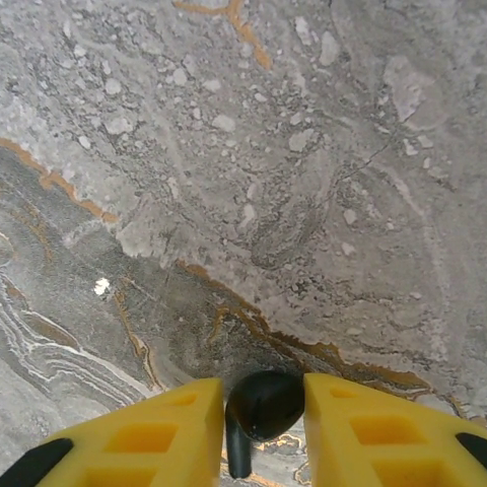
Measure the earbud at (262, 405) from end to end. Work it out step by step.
Physical size: about 2.3 cm
Opposite edges: (227, 447), (290, 374)
Size in pixels = sqrt((290 - 227)^2 + (447 - 374)^2) = 96 px
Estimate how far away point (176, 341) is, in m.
0.10
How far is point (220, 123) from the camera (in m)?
0.08
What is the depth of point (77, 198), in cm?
9.0
